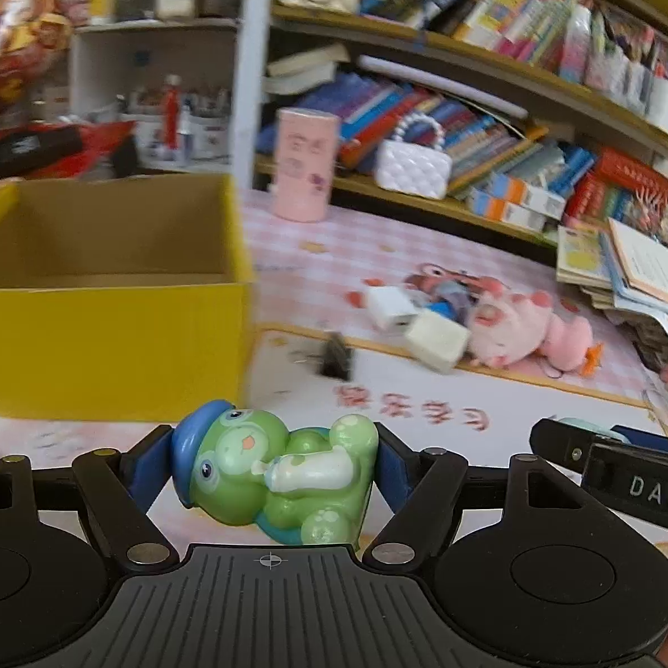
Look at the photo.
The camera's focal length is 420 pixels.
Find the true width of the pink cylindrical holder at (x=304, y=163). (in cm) 9 centimetres
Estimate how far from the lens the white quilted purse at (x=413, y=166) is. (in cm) 63 centimetres
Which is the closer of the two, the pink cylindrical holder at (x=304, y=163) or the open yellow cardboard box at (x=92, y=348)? the open yellow cardboard box
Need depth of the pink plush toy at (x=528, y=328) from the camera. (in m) 0.35 metres
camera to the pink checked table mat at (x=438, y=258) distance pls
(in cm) 57 centimetres
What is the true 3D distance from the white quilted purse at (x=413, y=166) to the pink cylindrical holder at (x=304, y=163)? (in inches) 8 inches
